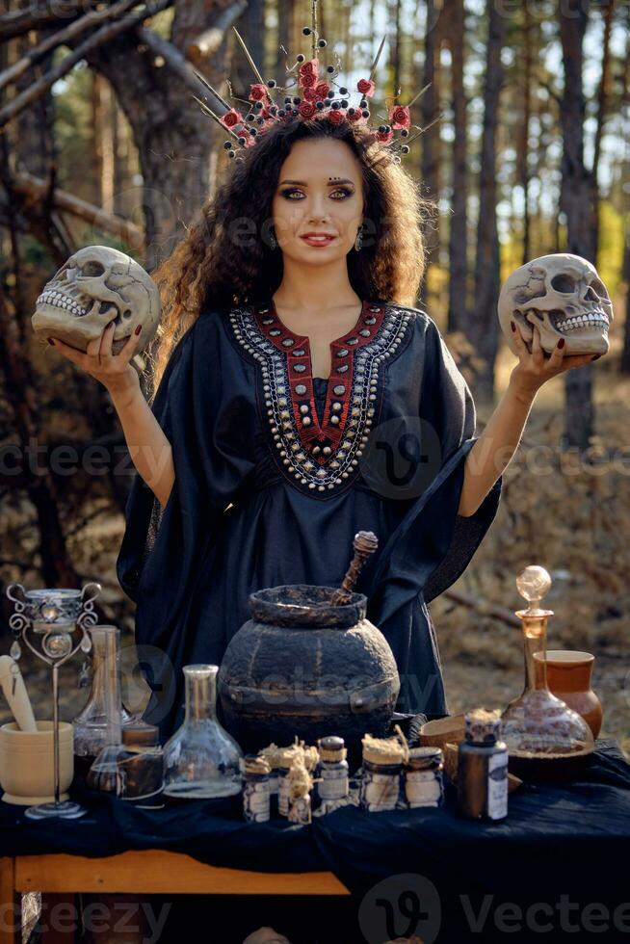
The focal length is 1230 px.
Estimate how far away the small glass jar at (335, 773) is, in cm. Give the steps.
Edge pixels: (333, 735), (333, 801)
Actual size ≈ 11.8 cm
Size in pixels = 801 - 735 = 66 px
Distance from the camera = focal length * actual size / size in pixels = 1230 * 11.8 / 66 = 219.9 cm
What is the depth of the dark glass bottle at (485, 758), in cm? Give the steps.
Edge pixels: (482, 709), (482, 820)
Actual size ≈ 19.6 cm
Size in pixels = 820 - 709 = 111 px
Distance from the camera = focal length * actual size / size in pixels = 1230 * 19.6 / 111 = 217.2 cm
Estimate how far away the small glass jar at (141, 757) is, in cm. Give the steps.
Edge pixels: (140, 720), (140, 803)
Actual size ≈ 15.3 cm
Size in pixels = 803 - 720 = 83 px
Distance from the camera = focal length * actual size / size in pixels = 1230 * 15.3 / 83 = 226.7 cm
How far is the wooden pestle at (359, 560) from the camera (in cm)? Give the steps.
Edge pixels: (370, 531), (342, 604)
Actual size ≈ 15.9 cm
Size in pixels = sqrt((370 - 342)^2 + (604 - 531)^2) = 78 px
Distance from the camera = focal length * actual size / size in pixels = 1230 * 15.9 / 78 = 250.7 cm
